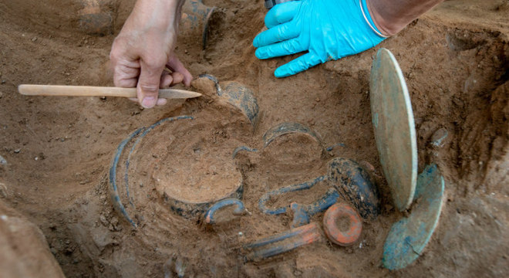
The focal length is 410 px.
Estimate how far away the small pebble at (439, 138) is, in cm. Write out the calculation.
Opposite edges: (444, 128), (433, 146)
Actual span ~ 2.5 cm
Span in the image = sqrt((444 - 433)**2 + (146 - 128)**2) = 21 px
Distance from the camera = focal length * actual span / span in the image = 410 * 2.5 / 21 = 48.8 cm
